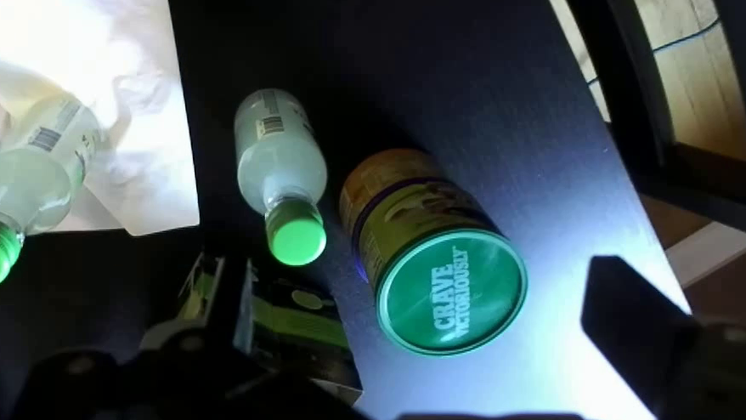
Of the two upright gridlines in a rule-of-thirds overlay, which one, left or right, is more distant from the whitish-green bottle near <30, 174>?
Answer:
right
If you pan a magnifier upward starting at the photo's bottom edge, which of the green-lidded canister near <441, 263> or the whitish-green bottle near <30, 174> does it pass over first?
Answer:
the green-lidded canister
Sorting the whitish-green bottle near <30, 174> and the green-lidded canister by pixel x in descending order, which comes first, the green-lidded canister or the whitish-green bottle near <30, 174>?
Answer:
the green-lidded canister
